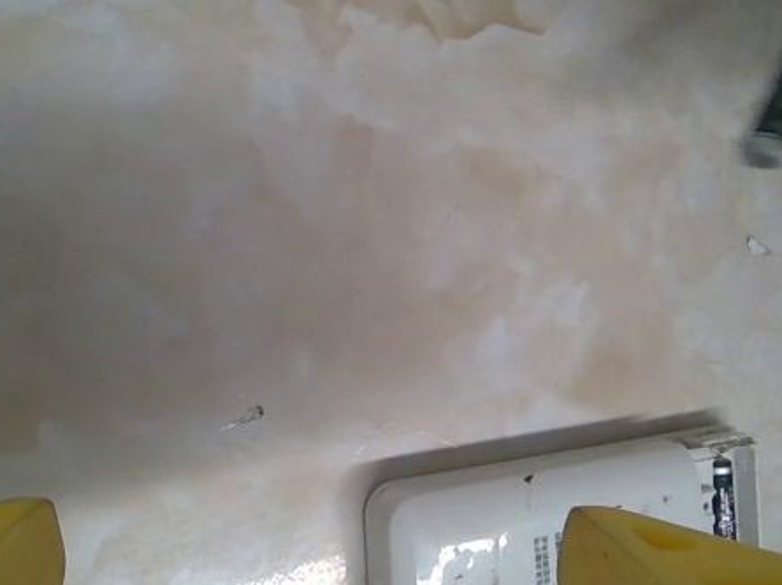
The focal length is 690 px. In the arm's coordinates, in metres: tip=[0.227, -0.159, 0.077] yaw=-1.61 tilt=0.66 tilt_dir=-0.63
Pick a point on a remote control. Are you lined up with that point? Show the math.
Remote control: at (529, 561)
Going straight down, the gripper lands at: (192, 460)
Gap right in the image ≈ 0.078 m
Gap up in the image ≈ -0.025 m
Image right, in the arm's axes = (cos(yaw), sin(yaw)) = (cos(-1.61), sin(-1.61)) = (-0.039, -0.999)
Image up, in the arm's axes = (-sin(yaw), cos(yaw)) = (0.999, -0.039)
Move = gap right × image right + gap up × image up = 0.078 × (-0.039, -0.999) + (-0.025) × (0.999, -0.039) = (-0.028, -0.077) m
New position = tip + move = (0.227, -0.159) + (-0.028, -0.077) = (0.199, -0.236) m
Length of the move = √((-0.028)² + (-0.077)²) = 0.082 m
Lined up (within 0.02 m)? 0.082 ≥ 0.02, so no
